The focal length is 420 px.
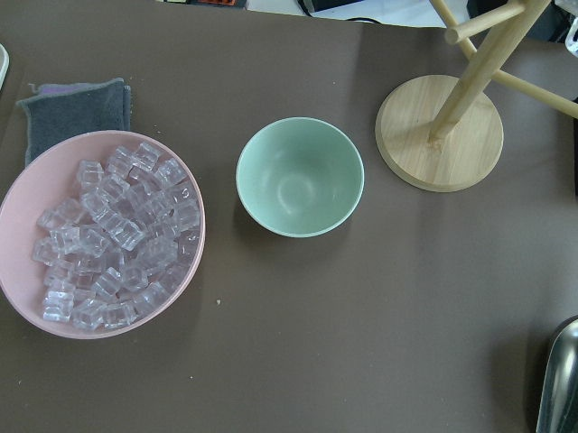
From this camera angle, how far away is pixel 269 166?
0.478 m

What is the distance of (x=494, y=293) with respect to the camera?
0.458m

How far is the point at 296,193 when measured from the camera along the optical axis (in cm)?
48.1

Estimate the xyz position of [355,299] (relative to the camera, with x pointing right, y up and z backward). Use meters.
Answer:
(0.072, -0.093, -0.459)

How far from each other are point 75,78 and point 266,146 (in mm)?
283

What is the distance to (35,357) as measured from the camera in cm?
45.1

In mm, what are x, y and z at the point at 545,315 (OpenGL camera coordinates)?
(276, -108, -451)

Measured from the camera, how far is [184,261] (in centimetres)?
40.2

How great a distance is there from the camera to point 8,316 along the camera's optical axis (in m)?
0.463

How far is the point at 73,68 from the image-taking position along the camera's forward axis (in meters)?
0.545

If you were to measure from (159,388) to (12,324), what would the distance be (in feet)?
0.598

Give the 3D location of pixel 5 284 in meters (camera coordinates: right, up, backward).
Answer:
(-0.255, -0.062, -0.373)

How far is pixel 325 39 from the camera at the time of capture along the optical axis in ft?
1.796

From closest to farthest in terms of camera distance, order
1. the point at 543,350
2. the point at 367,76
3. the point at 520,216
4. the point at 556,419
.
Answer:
the point at 556,419, the point at 543,350, the point at 520,216, the point at 367,76

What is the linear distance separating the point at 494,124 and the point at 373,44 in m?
0.183

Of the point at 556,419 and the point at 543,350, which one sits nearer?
the point at 556,419

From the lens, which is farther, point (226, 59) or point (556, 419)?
point (226, 59)

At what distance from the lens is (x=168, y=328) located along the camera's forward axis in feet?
1.496

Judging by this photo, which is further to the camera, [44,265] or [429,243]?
[429,243]

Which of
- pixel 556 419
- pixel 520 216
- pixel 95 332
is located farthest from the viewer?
pixel 520 216

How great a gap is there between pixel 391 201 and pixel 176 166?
0.245 m

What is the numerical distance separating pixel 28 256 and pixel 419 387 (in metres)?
0.415

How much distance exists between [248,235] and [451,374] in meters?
0.263
